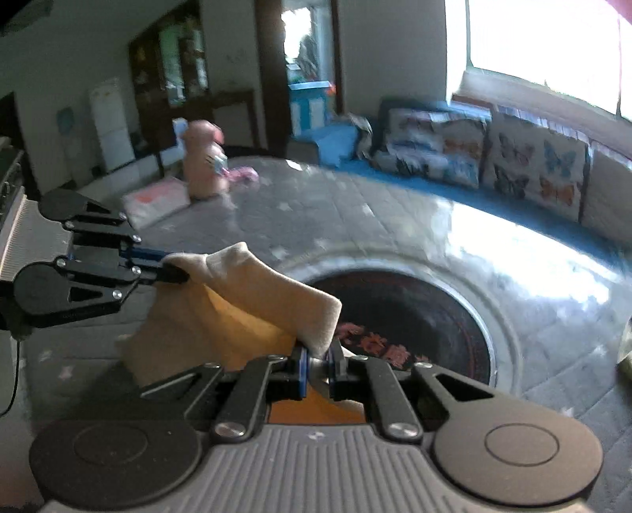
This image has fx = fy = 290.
(1) Give the depth of the point at (x=229, y=28) relative to the camera.
Solution: The camera is 201 cm from the point at (x=229, y=28).
(2) Where along the depth axis is the point at (x=326, y=116), counting from the camera?
Solution: Around 341 cm.
(3) How far is the point at (x=326, y=113) from me, looking through this camera?
Solution: Maybe 337 cm.
